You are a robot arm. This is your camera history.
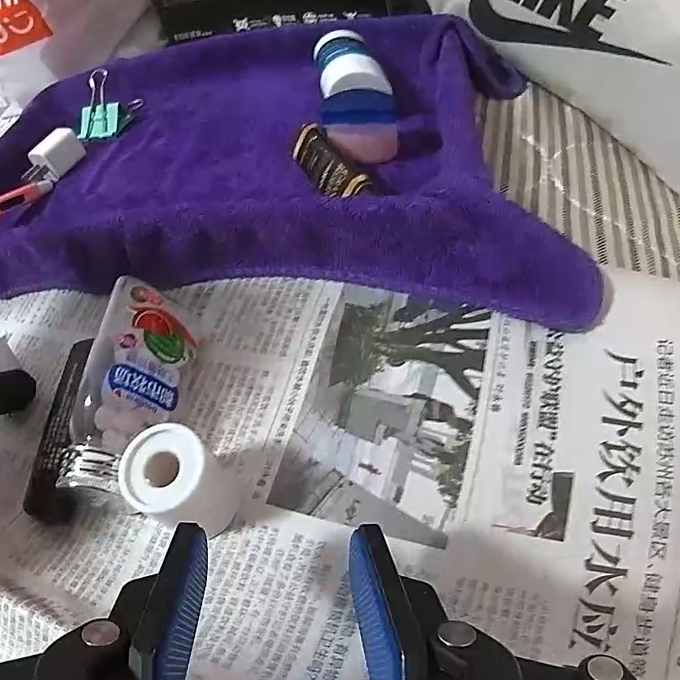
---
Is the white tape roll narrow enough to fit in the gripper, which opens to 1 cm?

No

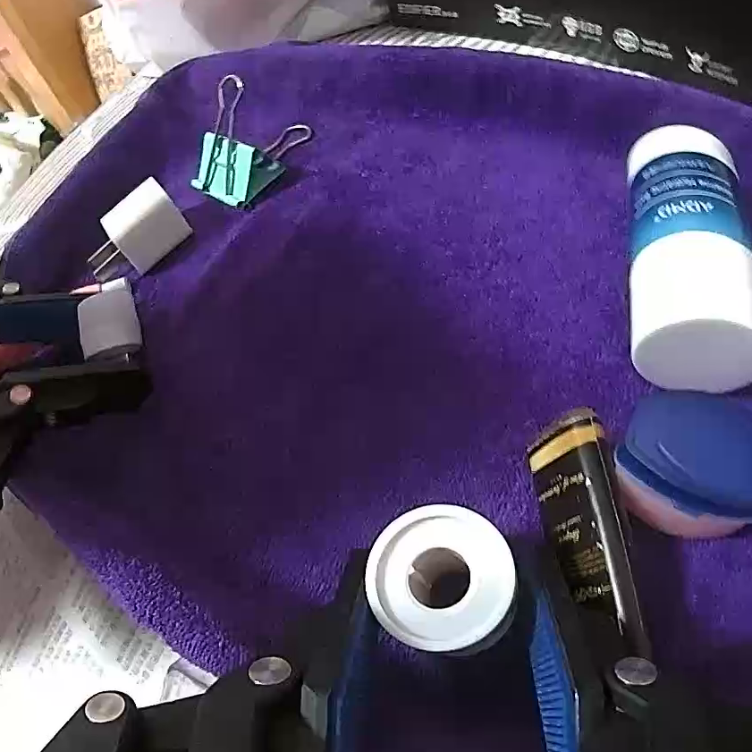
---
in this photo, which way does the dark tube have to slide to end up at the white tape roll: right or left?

Left

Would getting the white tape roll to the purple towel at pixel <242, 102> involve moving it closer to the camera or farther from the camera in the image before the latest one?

Farther

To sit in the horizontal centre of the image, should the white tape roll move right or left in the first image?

Right

